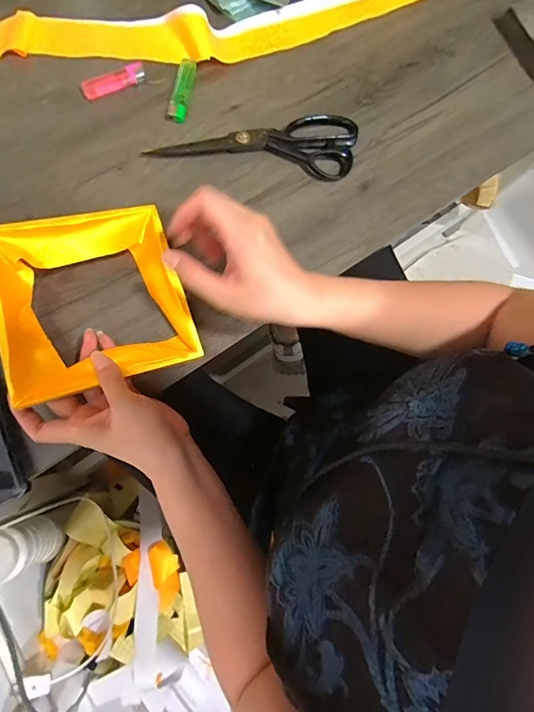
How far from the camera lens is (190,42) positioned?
451 mm

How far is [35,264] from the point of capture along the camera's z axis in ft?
1.209

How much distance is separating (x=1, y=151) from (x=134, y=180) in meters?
0.163

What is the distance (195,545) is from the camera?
0.333m

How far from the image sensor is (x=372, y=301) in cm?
37.1

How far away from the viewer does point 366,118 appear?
1.562 feet

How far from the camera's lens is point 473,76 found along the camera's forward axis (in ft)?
1.670

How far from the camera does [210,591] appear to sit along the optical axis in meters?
0.339

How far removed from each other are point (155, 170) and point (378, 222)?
0.855 ft

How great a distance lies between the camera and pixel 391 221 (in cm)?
45.6

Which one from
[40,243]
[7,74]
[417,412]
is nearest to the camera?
[417,412]

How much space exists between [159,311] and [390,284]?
0.761 ft

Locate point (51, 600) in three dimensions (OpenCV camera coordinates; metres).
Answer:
(-0.389, 0.437, 0.705)

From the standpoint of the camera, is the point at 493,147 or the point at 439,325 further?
the point at 493,147

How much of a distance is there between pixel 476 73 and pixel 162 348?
524 millimetres

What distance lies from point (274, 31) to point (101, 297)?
400 millimetres

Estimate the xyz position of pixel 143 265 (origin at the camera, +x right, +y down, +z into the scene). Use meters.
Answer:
(-0.132, -0.097, 0.410)

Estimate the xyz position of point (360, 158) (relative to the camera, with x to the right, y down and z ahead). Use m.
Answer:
(0.108, -0.234, 0.467)

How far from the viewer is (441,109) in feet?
1.613

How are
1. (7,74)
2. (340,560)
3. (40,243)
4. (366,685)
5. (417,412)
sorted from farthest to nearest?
(7,74) > (40,243) > (417,412) > (340,560) > (366,685)

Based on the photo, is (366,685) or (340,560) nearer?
(366,685)

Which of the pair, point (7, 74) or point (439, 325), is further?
point (7, 74)

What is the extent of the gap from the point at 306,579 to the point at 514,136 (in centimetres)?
54.7
